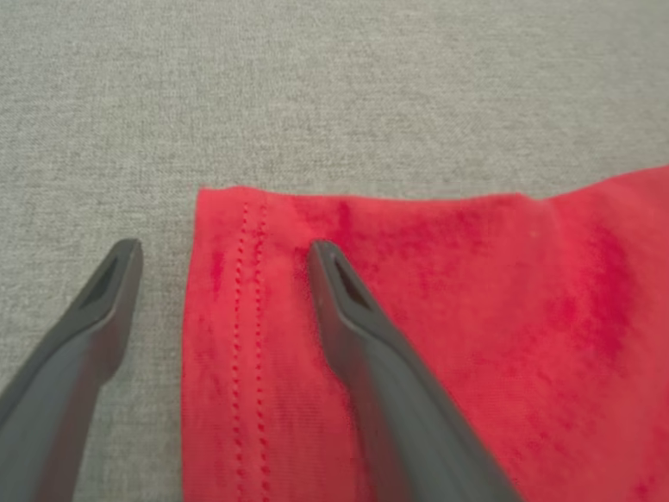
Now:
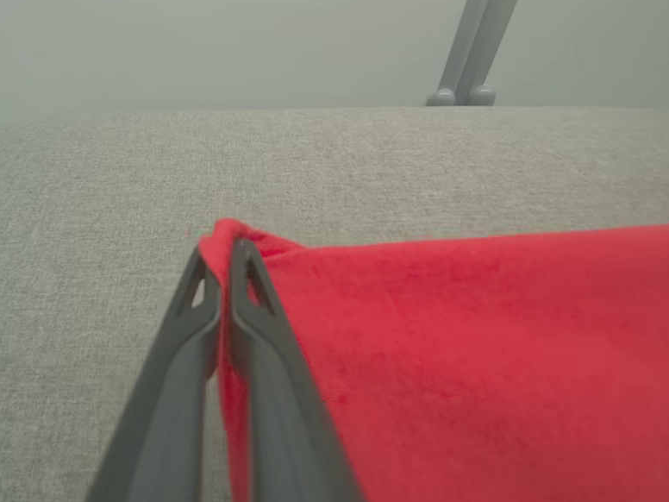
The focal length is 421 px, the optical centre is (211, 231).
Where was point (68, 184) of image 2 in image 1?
out of view
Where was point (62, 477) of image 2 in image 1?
out of view
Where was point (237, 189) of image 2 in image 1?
[166, 7]
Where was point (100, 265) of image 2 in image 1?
out of view
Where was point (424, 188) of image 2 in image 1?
[400, 7]
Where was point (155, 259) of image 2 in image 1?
[51, 84]
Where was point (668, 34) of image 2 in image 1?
out of view
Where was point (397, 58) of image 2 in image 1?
out of view
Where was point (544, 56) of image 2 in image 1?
out of view
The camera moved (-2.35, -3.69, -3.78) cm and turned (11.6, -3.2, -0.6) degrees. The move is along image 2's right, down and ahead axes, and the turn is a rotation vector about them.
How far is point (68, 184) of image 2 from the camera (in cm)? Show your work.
Match in image 1: out of view, so can't triangulate
Depth by eye: about 26.0 cm
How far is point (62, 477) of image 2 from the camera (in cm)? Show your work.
Match in image 1: out of view, so can't triangulate
Depth by eye: about 14.0 cm
